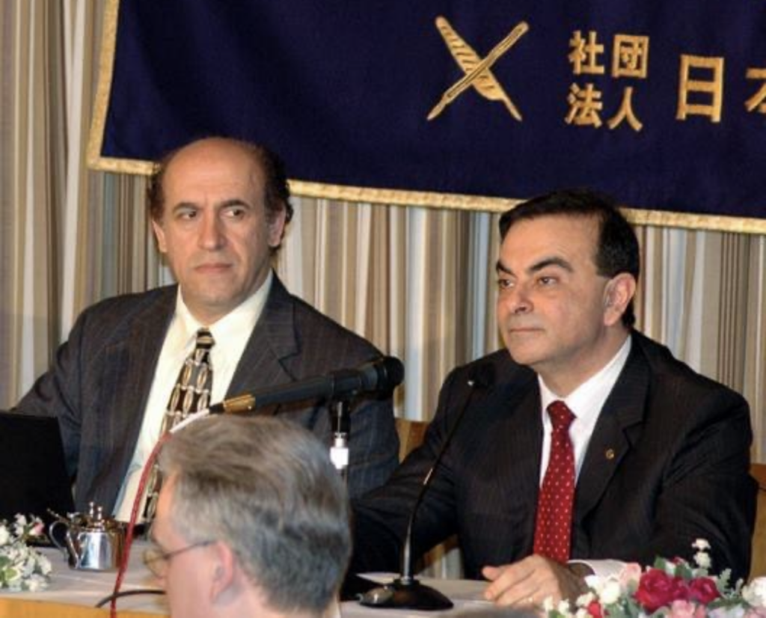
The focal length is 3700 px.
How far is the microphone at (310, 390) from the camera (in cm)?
651.6
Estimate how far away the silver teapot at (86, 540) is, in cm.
702.7
